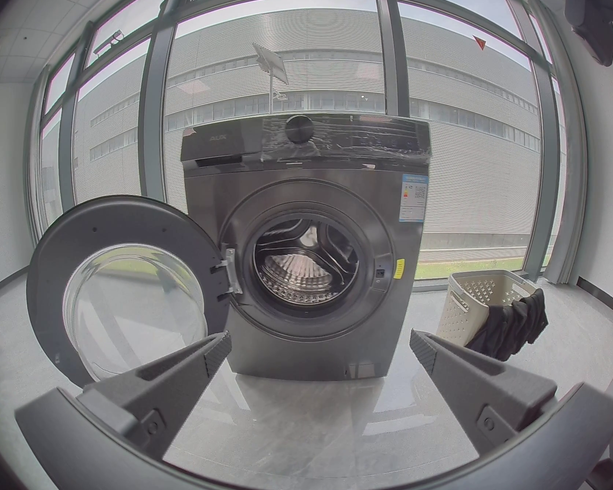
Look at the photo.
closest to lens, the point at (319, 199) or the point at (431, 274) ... point at (319, 199)
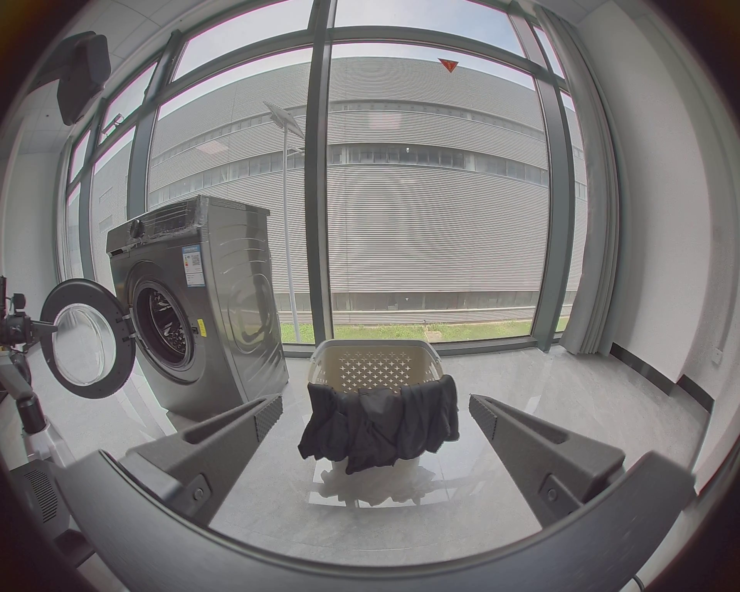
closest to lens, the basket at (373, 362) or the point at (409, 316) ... basket at (373, 362)
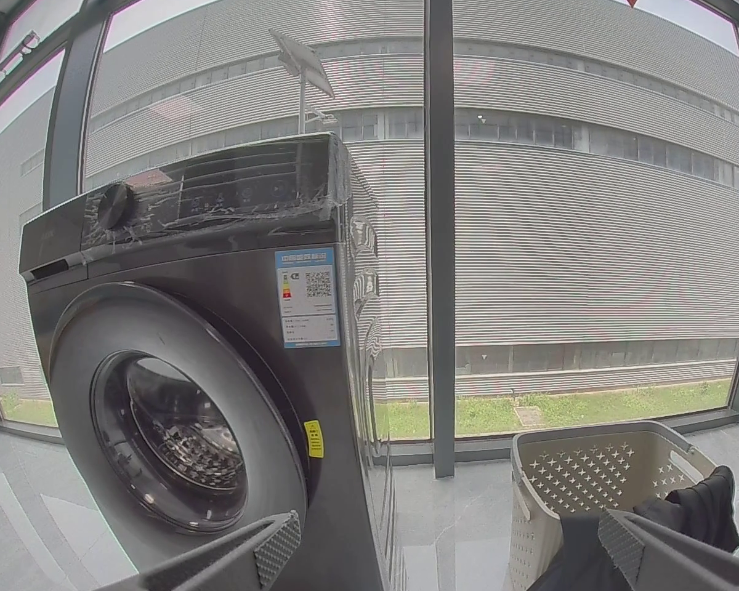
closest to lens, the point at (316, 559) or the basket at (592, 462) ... point at (316, 559)
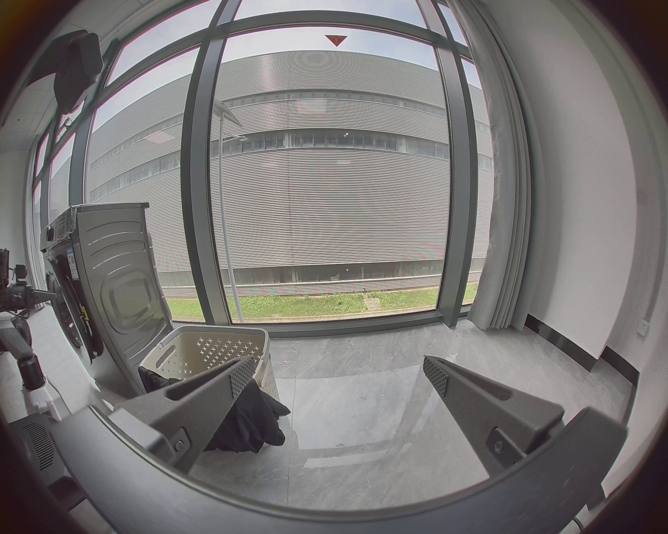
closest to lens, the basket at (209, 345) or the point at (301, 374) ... basket at (209, 345)
